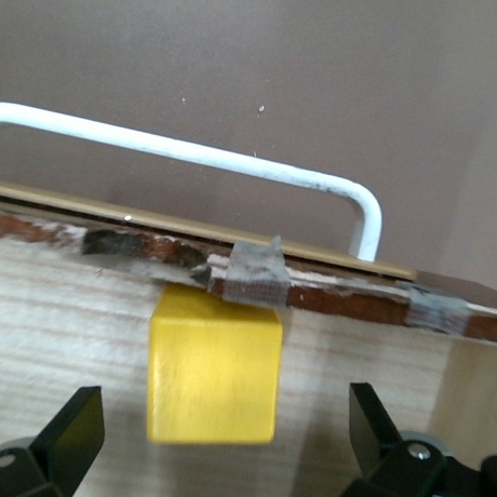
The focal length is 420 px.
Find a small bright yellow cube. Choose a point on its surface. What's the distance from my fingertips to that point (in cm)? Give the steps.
Where the fingertips would meet: at (226, 391), depth ≈ 16.4 cm
Small bright yellow cube: at (214, 357), depth ≈ 13.9 cm
Forward = object depth − fingertip depth = 13.9 − 16.4 = -2.5 cm
Right of the fingertips ≈ -0.2 cm
Down from the fingertips ≈ -2.1 cm
Distance = √(forward² + right² + down²) = √((-2.5)² + (-0.2)² + (-2.1)²) = 3.3 cm
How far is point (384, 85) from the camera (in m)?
0.30
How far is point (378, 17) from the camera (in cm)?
28.8
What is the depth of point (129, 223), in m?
0.14
